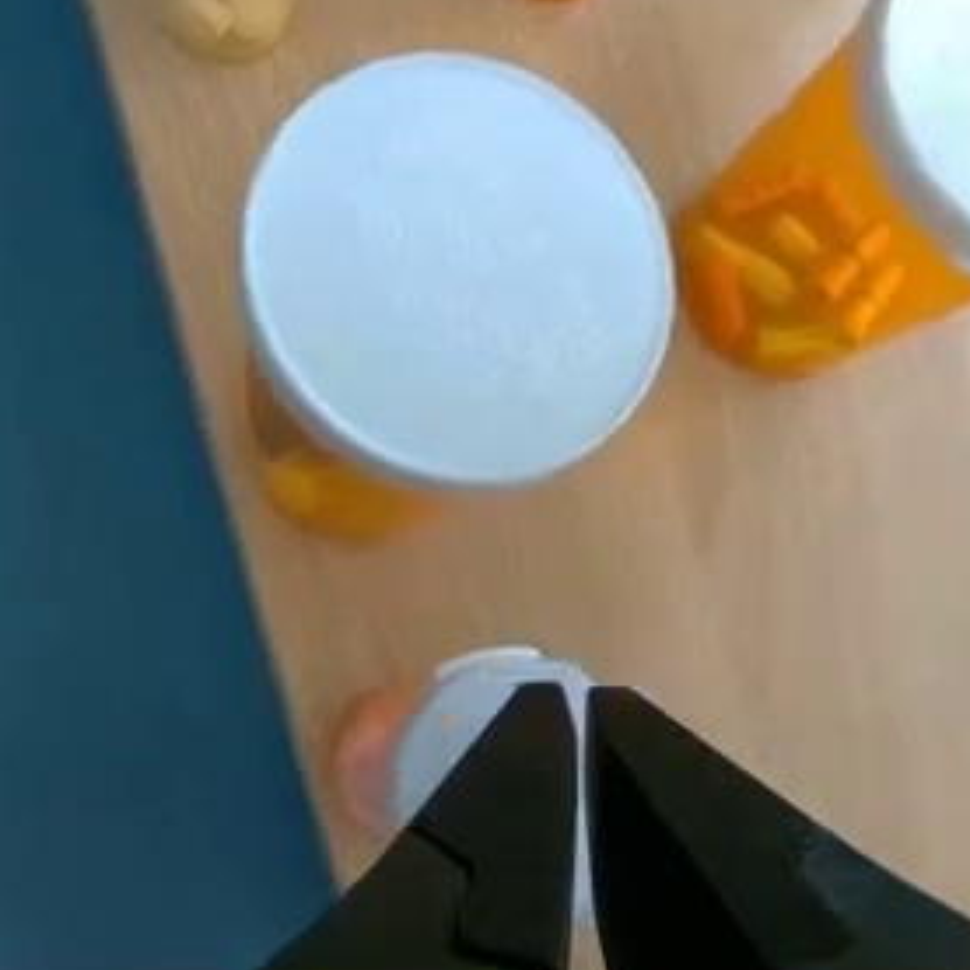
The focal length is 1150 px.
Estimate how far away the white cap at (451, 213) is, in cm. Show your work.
Physical size: about 4.6 cm
Edge pixels: (436, 55), (479, 487)
Apparent size = sqrt((479 - 436)^2 + (487 - 55)^2) = 434 px
Distance = focal length * physical size / apparent size = 1150 * 4.6 / 434 = 12.2 cm
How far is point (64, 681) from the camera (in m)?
0.202
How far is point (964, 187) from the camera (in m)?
0.136
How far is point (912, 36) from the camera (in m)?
0.137
